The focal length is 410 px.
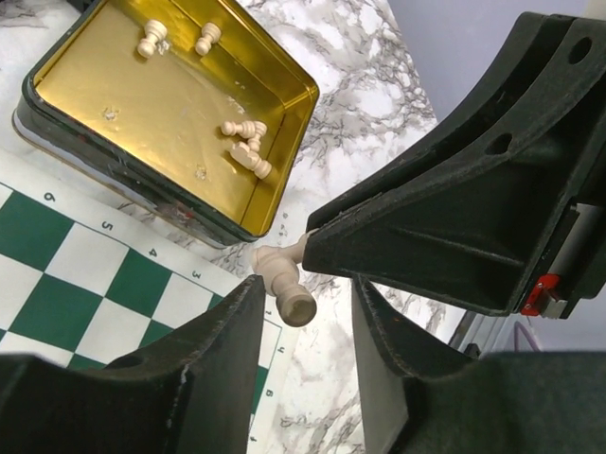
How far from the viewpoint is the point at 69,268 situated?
266 mm

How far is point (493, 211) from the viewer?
0.142 meters

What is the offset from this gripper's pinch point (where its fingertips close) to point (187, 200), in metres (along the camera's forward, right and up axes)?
(0.127, -0.078, 0.038)

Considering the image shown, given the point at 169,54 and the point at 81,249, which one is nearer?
the point at 81,249

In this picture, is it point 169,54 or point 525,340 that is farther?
point 525,340

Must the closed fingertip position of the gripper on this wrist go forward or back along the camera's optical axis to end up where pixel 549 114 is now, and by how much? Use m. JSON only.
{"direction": "back", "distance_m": 0.034}

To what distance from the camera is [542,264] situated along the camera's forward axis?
13.7 centimetres

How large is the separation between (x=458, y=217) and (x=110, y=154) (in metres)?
0.207

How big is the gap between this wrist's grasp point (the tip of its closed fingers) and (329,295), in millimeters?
272

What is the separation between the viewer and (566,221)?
5.05 inches

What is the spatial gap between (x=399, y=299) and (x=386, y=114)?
9.67 inches

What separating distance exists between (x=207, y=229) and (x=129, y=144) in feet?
0.273

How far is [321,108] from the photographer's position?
0.459 m

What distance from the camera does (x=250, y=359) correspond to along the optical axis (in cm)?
10.7

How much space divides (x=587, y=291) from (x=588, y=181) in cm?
4.0

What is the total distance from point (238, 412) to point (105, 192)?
0.244m

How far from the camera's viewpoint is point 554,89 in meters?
0.117

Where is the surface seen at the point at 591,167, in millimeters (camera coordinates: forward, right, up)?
(121, 89, 18)

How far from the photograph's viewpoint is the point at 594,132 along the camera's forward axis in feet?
0.373

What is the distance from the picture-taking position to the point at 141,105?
0.317m

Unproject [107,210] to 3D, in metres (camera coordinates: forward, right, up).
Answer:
(0.287, -0.133, 0.011)

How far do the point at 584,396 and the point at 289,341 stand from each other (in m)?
0.352

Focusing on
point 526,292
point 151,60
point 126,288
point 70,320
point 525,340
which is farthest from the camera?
point 525,340

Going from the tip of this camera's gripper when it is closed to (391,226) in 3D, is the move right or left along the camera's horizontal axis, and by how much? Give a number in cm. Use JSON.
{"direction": "right", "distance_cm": 3.1}

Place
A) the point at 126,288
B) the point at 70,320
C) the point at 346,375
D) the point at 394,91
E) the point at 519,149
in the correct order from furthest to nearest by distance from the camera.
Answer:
1. the point at 394,91
2. the point at 346,375
3. the point at 126,288
4. the point at 70,320
5. the point at 519,149

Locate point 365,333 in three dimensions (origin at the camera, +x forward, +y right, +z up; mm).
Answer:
(90, 14, -24)

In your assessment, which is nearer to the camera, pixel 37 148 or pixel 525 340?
pixel 37 148
